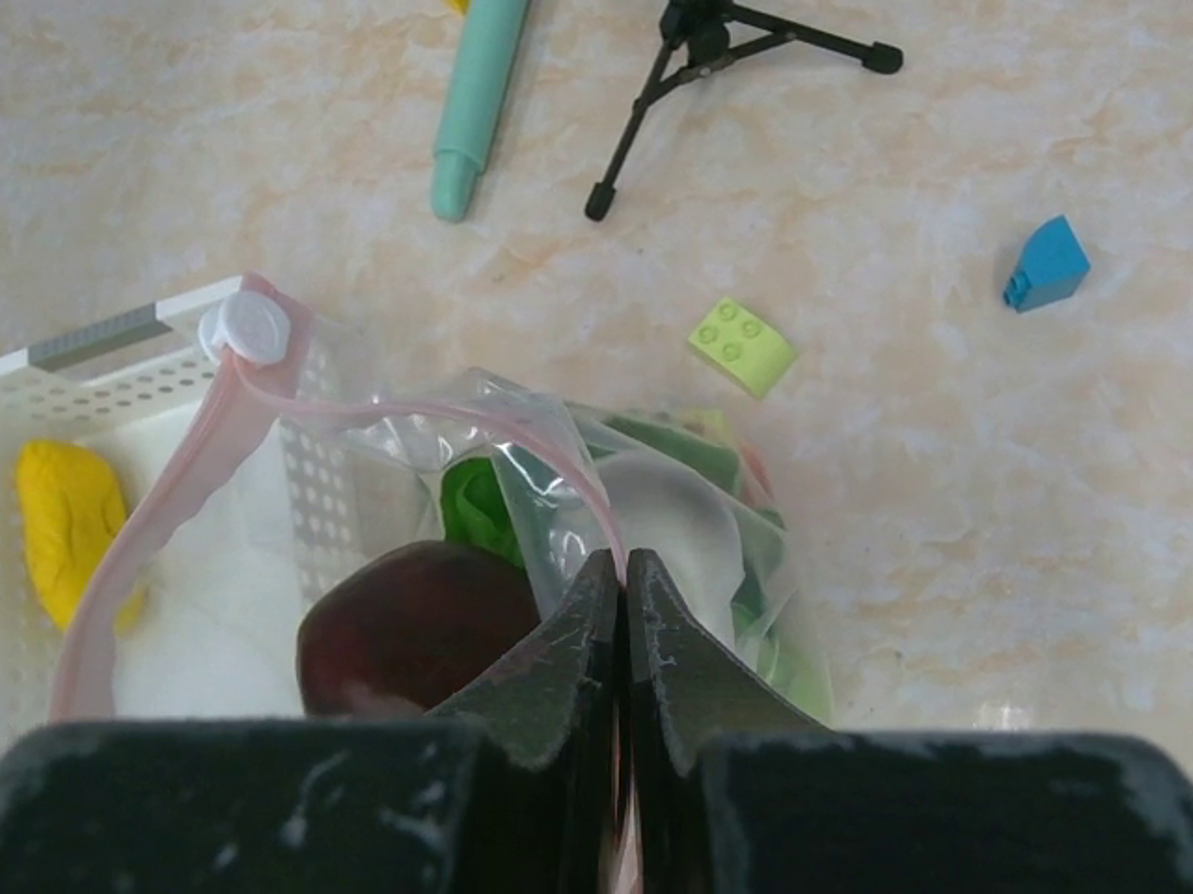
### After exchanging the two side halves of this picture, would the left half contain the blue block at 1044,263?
yes

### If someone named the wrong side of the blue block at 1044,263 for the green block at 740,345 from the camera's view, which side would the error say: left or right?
right

